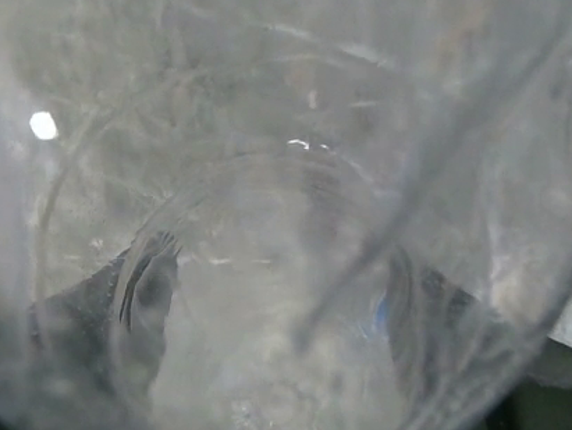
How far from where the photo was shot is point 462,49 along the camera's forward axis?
263 millimetres

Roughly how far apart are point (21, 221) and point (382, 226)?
19.3 centimetres

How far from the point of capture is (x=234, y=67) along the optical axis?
28.4cm

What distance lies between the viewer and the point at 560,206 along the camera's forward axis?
0.845ft

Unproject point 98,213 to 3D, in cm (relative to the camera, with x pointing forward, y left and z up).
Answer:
(29.8, 10.2, 0.1)

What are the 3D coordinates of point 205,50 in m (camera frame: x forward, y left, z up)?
(0.286, 0.043, 0.087)

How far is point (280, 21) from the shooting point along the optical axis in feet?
0.92

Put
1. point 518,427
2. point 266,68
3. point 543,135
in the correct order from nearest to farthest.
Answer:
point 518,427 → point 543,135 → point 266,68

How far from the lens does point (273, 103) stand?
28.1 cm

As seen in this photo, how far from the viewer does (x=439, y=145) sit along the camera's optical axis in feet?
0.86

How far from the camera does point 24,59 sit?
30.4cm

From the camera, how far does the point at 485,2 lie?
26.2 centimetres

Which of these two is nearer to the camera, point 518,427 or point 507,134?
point 518,427

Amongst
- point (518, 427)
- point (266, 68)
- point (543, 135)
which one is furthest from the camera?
point (266, 68)

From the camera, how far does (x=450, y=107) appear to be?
0.26 meters

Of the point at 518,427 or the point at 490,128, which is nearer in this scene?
the point at 518,427

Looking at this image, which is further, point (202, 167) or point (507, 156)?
point (202, 167)

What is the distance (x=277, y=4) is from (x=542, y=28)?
13.3 cm

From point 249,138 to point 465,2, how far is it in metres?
0.13

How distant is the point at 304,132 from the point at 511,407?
0.731 feet

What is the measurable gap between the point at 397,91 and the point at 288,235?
9.0 cm

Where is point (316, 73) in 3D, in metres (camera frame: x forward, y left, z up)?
(0.277, -0.016, 0.073)
